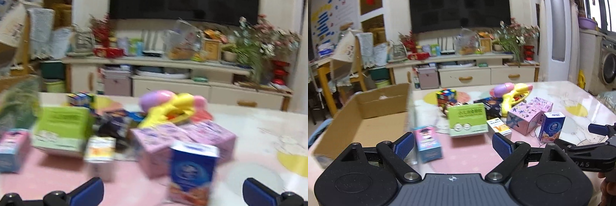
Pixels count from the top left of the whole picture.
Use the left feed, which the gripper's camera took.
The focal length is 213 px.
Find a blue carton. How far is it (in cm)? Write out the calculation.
Pixel: (192, 172)
Edges: (169, 169), (213, 177)
Size in the image = √((213 - 169)² + (177 - 169)²) = 45 px
Real size ≈ 5.0 cm
Depth = focal length · real size / size in the image = 213 · 5.0 / 45 = 23.7 cm
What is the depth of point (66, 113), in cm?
29.0
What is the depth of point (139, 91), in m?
1.38
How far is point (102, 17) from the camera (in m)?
1.49
